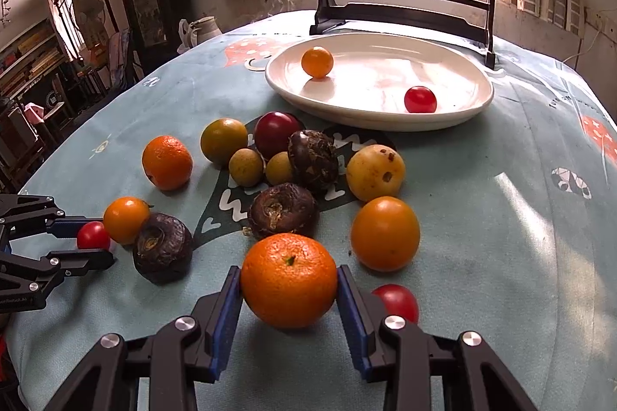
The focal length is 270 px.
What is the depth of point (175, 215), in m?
0.192
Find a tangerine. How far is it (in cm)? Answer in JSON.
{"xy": [288, 281], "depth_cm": 10.2}
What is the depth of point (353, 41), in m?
0.332
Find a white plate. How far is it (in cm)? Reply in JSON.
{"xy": [375, 66], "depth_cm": 30.4}
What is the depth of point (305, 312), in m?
0.102
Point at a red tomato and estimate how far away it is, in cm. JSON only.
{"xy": [399, 300], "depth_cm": 10.6}
